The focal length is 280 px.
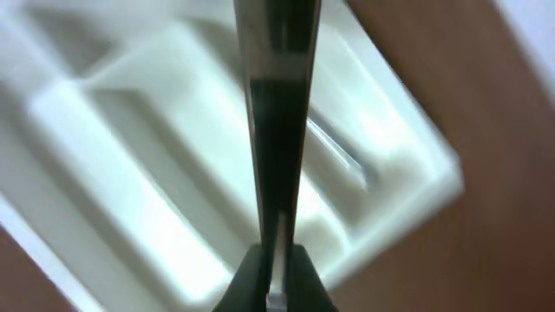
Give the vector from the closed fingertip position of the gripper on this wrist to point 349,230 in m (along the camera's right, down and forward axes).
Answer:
(0.073, 0.039, 0.179)

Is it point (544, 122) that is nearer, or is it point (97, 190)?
point (97, 190)

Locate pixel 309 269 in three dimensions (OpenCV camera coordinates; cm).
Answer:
(0.9, 3.0, 7.4)

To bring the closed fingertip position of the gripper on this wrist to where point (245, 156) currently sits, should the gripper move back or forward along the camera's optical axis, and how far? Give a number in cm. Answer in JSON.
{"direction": "forward", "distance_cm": 18.5}

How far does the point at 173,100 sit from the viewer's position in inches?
10.48

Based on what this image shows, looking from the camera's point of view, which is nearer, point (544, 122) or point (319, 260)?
point (319, 260)

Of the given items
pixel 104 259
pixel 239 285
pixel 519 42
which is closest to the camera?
pixel 239 285

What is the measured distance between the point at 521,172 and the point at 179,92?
0.39 meters

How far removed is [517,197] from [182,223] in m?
0.37

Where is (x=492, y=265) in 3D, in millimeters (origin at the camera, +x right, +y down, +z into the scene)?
(250, 127, 319)

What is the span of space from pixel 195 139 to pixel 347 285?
0.727 feet

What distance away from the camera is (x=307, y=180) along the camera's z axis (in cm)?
27.8

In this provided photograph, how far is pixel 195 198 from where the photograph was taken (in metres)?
0.28

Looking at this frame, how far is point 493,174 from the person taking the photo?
316 millimetres

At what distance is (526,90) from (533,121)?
0.121 feet

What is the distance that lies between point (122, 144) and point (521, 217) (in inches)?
17.35

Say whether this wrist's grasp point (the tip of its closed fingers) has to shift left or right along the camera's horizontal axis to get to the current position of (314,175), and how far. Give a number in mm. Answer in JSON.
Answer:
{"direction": "right", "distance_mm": 39}

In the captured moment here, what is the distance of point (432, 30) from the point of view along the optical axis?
0.30 m

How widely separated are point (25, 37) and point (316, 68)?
0.843 feet

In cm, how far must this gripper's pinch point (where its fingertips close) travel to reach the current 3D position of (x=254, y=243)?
20.0

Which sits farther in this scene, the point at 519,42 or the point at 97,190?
the point at 519,42

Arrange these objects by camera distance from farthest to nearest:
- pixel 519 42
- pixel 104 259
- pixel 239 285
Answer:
pixel 519 42 → pixel 104 259 → pixel 239 285

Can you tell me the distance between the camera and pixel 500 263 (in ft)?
1.05

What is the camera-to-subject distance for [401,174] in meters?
0.28

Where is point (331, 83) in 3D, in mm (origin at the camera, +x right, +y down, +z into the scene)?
(58, -73, 286)

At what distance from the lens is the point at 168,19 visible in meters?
0.24

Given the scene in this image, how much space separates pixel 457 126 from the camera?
1.016 ft
